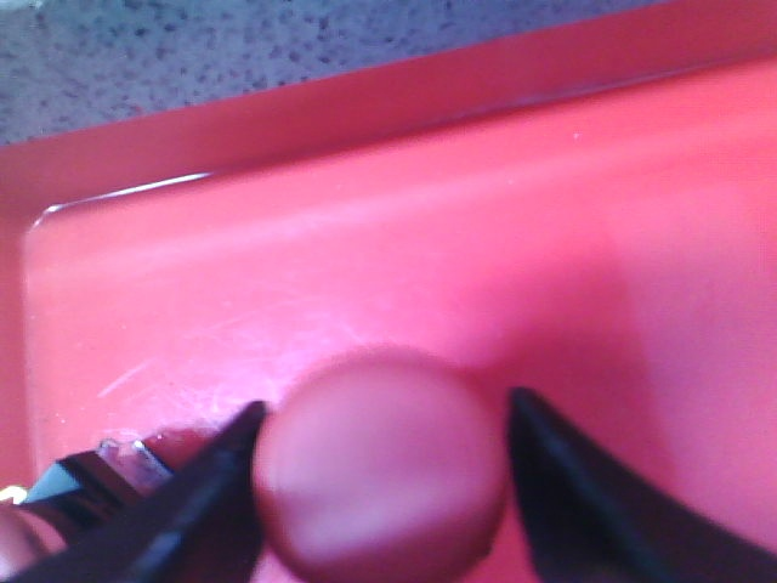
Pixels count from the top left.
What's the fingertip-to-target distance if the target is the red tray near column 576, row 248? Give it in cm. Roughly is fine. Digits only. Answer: 8
